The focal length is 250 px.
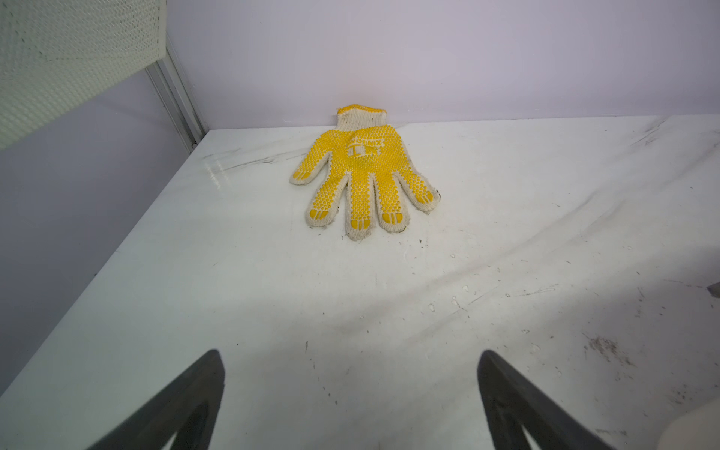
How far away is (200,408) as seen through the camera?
0.080 metres

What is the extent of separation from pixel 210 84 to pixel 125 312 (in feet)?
1.089

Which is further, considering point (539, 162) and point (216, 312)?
point (539, 162)

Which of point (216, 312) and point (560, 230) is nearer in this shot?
point (216, 312)

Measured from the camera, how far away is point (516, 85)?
14.78 inches

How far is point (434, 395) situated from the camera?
15.5 cm

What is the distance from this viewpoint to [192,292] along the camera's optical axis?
0.213 m

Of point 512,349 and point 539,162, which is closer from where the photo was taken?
point 512,349

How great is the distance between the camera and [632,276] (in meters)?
0.201

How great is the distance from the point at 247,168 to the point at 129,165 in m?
0.133

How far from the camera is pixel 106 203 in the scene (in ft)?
0.895

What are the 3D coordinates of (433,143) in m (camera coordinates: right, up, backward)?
(0.108, 0.101, -0.348)

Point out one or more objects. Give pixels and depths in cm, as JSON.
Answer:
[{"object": "yellow dotted glove", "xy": [366, 171], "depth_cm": 29.9}]

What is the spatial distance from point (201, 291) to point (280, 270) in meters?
0.066

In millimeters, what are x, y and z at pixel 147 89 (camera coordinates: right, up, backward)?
(-275, 164, -333)

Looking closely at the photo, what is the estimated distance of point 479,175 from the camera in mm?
296

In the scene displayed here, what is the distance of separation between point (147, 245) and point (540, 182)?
42.1 centimetres

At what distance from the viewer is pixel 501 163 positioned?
308 millimetres
